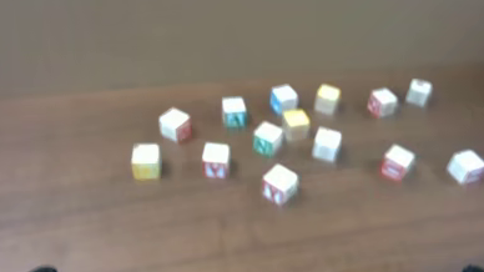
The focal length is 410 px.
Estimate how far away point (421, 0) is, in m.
0.664
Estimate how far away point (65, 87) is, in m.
0.617
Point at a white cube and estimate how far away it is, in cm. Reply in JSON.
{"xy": [468, 167], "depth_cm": 51.7}
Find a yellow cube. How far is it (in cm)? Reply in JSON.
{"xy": [296, 119], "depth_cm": 56.4}
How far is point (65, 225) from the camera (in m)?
0.447
